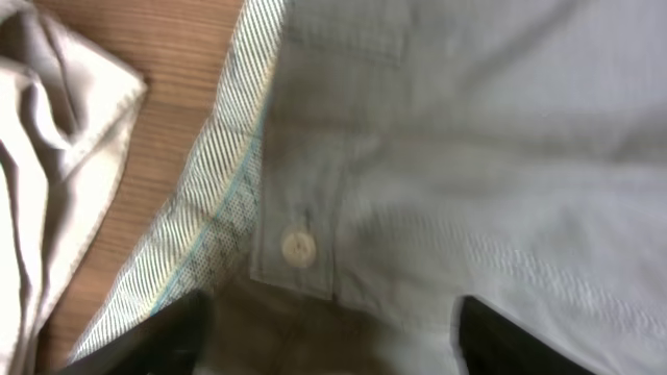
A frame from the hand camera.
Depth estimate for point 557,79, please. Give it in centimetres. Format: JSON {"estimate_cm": 14.1}
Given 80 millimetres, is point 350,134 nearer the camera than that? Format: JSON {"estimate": false}
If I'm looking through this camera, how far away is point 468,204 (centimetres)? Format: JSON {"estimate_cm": 15.2}
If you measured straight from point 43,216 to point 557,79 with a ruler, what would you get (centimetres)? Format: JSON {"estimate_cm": 21.4}
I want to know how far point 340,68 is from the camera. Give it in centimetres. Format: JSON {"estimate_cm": 14.6}
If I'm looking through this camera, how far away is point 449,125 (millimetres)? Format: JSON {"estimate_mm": 147}
